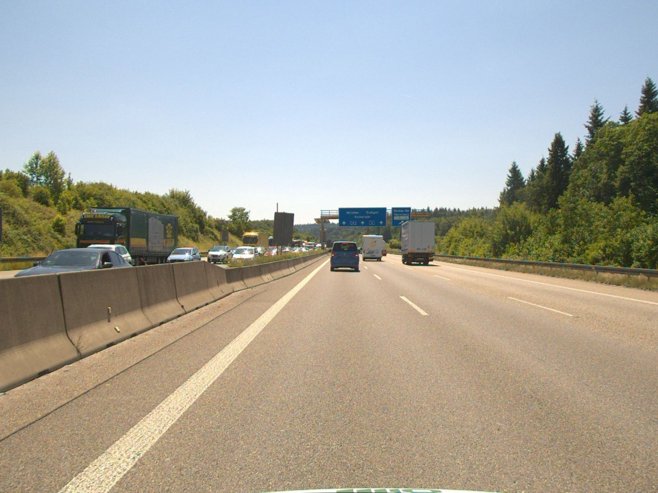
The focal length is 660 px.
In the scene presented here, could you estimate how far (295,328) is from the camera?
1280cm

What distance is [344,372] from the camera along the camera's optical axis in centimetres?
830

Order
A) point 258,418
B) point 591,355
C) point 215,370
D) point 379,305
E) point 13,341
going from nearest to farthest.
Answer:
1. point 258,418
2. point 13,341
3. point 215,370
4. point 591,355
5. point 379,305

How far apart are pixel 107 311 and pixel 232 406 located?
476cm

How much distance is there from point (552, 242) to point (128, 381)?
48.6 metres

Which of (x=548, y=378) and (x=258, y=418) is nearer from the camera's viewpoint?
(x=258, y=418)

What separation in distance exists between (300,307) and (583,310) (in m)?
7.36

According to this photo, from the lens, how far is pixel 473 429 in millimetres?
5674

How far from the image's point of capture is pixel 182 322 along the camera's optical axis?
547 inches

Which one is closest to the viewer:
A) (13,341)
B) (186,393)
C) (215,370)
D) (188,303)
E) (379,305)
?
(186,393)

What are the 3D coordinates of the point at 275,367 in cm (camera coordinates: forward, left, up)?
(866, 69, -150)

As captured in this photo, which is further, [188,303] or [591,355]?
[188,303]

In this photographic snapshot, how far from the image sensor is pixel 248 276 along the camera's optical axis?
25266 mm

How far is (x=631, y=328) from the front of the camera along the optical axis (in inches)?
512

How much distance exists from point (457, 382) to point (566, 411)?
5.22 feet

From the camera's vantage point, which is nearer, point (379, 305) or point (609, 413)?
point (609, 413)

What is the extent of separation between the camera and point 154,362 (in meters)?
8.94

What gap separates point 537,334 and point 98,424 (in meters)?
8.57

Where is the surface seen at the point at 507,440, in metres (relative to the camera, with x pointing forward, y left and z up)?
(5.33, -1.44, -1.49)

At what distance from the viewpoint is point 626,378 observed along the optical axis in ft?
26.0

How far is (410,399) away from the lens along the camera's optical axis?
6847mm

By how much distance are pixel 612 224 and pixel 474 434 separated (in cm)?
4272

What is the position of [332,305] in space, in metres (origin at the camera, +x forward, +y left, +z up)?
(17.95, -0.10, -1.52)
